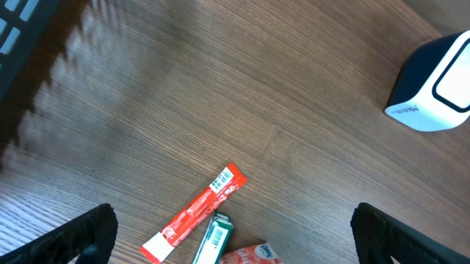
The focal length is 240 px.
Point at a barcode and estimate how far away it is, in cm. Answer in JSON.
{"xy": [225, 175], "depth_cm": 31.1}
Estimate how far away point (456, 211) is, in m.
0.404
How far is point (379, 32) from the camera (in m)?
0.367
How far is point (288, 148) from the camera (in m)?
0.337
